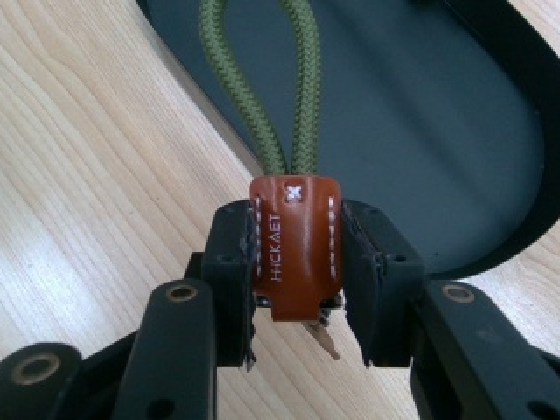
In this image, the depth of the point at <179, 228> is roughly twenty-three centimetres.
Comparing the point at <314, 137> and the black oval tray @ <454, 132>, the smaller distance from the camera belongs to the point at <314, 137>.
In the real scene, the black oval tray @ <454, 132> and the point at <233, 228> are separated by eighteen centimetres, point to point.
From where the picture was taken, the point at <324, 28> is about twenty-four centimetres away.
